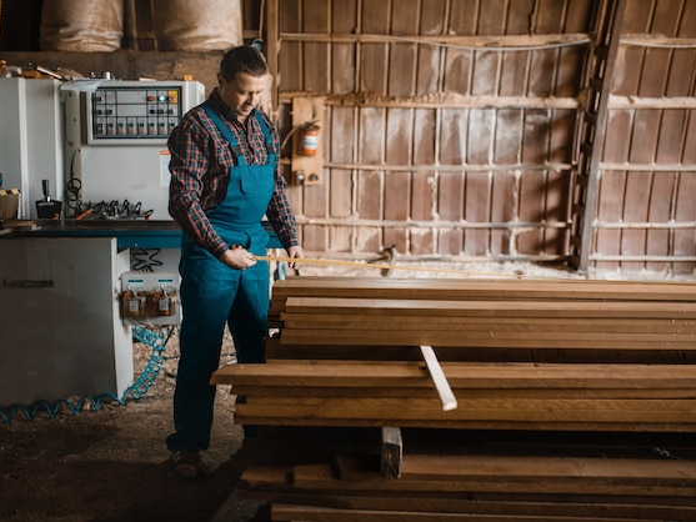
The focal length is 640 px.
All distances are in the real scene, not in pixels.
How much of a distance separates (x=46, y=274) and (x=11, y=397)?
69 cm

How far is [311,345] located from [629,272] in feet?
18.3

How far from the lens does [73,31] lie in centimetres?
476

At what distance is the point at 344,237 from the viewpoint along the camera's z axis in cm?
661

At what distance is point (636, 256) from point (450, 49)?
113 inches

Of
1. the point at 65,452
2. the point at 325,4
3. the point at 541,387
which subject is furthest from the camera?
the point at 325,4

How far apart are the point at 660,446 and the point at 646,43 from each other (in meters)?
5.22

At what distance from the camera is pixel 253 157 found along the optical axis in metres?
2.60

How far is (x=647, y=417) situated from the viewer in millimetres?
1765

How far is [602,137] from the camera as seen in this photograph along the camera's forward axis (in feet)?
20.5

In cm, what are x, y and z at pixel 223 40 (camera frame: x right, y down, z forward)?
(-97, -171, 497)

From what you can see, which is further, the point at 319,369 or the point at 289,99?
the point at 289,99

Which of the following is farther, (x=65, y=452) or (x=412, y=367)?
(x=65, y=452)

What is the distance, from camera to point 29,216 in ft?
13.5

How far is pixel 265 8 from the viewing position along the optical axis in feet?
19.2

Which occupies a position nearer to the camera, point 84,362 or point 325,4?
point 84,362

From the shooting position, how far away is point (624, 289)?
2.27 metres

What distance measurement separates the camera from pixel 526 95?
6.31m

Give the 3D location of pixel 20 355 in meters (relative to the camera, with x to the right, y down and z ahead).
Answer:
(-1.68, 0.48, 3.29)

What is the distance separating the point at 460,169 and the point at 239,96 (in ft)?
14.1

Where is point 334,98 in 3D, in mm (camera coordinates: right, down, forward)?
(-134, -1590, 6254)

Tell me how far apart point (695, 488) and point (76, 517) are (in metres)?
2.12

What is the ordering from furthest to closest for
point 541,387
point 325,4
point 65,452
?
point 325,4, point 65,452, point 541,387
